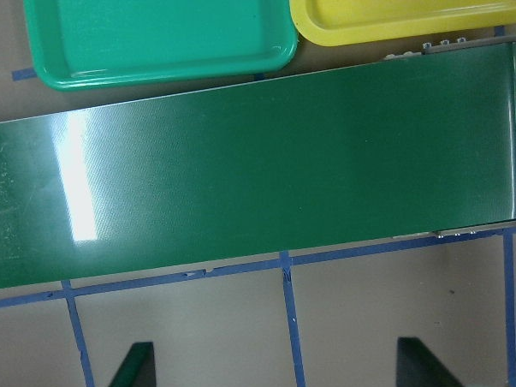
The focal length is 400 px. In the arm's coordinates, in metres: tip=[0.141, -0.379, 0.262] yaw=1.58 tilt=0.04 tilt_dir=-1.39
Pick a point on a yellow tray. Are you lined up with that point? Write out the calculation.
Yellow tray: at (326, 21)
Where the gripper would land: (265, 243)
Error right in the image ≈ 0.064 m
Error up in the image ≈ 0.206 m
Image right, in the arm's axes = (cos(yaw), sin(yaw)) = (cos(1.58), sin(1.58)) = (-0.009, 1.000)
Image up, in the arm's axes = (-sin(yaw), cos(yaw)) = (-1.000, -0.009)
Move = error right × image right + error up × image up = 0.064 × (-0.009, 1.000) + 0.206 × (-1.000, -0.009) = (-0.207, 0.062) m
Target = tip + move = (0.141, -0.379) + (-0.207, 0.062) = (-0.066, -0.317) m
Distance to move = √((-0.207)² + 0.062²) = 0.216 m
Lined up (within 0.02 m)? 0.216 ≥ 0.02, so no
